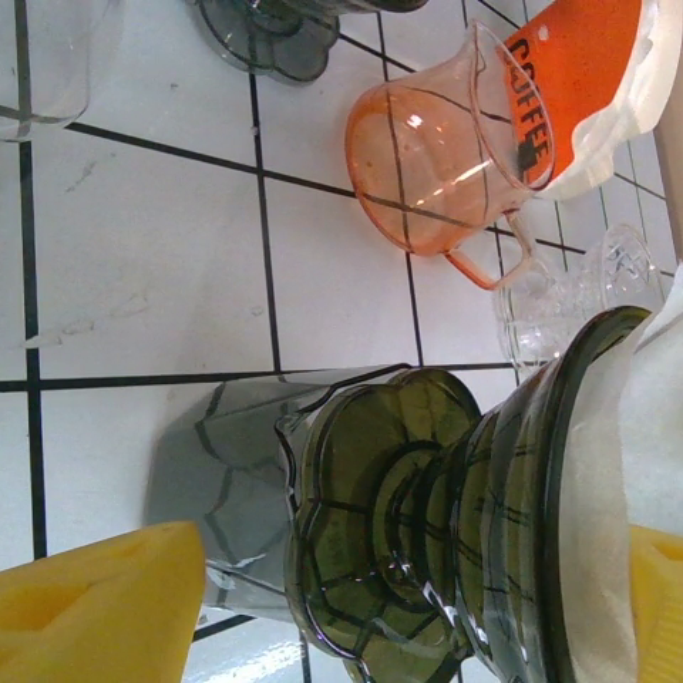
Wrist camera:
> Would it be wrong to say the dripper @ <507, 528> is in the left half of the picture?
Yes
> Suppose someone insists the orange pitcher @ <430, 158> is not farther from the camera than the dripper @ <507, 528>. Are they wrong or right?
Wrong
